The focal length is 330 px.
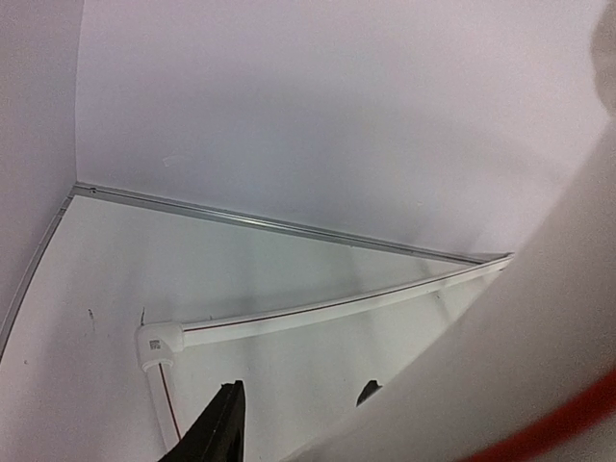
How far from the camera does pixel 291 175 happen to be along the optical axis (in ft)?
1.702

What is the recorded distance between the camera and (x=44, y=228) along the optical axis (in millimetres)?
371

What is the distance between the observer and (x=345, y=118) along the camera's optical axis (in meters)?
0.460

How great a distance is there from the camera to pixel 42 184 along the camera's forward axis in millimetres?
344

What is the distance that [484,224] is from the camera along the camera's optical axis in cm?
64.7

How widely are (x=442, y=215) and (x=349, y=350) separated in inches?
13.75

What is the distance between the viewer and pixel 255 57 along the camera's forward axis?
389mm

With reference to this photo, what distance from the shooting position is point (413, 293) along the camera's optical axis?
1.781 ft

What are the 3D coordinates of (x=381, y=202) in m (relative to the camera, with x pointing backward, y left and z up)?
(-0.576, -0.146, 0.040)

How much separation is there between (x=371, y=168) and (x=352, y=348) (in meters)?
0.283

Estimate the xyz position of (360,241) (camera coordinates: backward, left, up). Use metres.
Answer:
(-0.607, -0.113, -0.030)

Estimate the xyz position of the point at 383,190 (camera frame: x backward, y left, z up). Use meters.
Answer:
(-0.557, -0.145, 0.061)

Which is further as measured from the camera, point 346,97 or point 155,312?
point 346,97

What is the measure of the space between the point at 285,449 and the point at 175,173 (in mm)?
415

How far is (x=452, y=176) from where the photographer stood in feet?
1.804

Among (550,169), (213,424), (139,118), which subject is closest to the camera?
(213,424)

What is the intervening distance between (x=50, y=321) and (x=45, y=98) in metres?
0.267

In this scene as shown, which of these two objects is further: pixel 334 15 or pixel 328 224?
pixel 328 224

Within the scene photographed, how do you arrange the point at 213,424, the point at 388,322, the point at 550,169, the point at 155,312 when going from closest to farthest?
the point at 213,424, the point at 155,312, the point at 388,322, the point at 550,169

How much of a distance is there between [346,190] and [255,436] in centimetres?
39.9

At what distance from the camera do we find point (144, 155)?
0.460 m

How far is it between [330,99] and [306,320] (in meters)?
0.307
